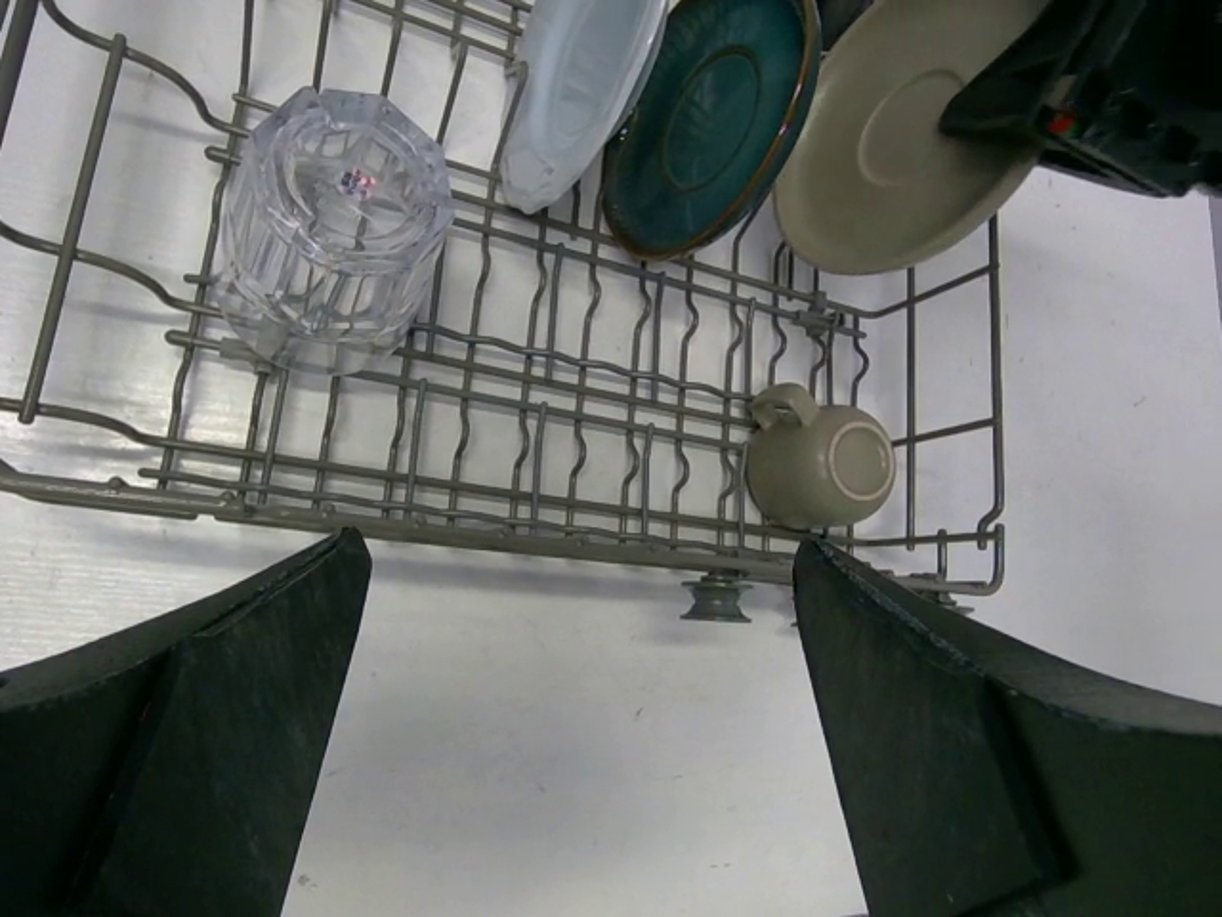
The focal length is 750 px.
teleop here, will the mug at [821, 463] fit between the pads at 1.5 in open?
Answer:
No.
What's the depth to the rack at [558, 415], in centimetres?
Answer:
About 36.8 cm from the camera.
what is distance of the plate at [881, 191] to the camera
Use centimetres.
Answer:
Around 33.4 cm.
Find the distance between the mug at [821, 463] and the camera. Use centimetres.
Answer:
I'd say 36.2 cm.
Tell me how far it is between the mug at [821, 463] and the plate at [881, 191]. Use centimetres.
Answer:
12.7 cm
